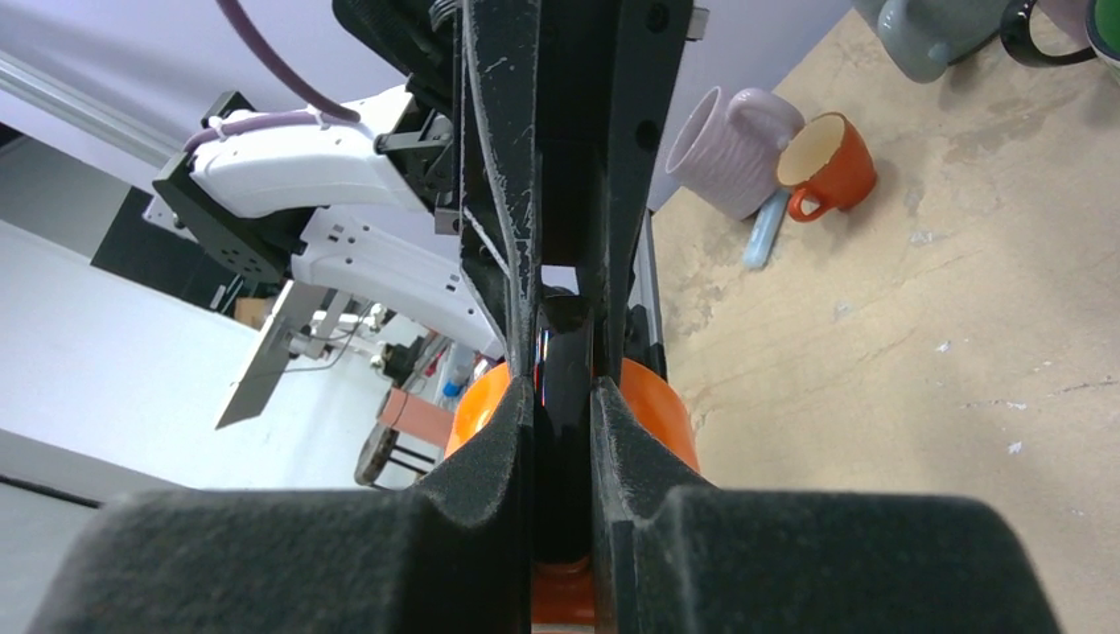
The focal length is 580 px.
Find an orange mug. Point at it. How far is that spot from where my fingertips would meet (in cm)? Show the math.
Where the fingertips would meet: pixel (564, 385), depth ≈ 15.0 cm
Orange mug: pixel (826, 165), depth ≈ 40.7 cm
Ahead = object depth − fingertip depth = 40.7 − 15.0 = 25.7 cm
Right of the fingertips ≈ 18.4 cm
Down from the fingertips ≈ -13.0 cm
Total distance = √(ahead² + right² + down²) = √(25.7² + 18.4² + (-13.0)²) = 34.2 cm
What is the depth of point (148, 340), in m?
2.94
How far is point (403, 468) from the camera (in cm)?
251.8
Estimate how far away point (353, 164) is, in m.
0.34
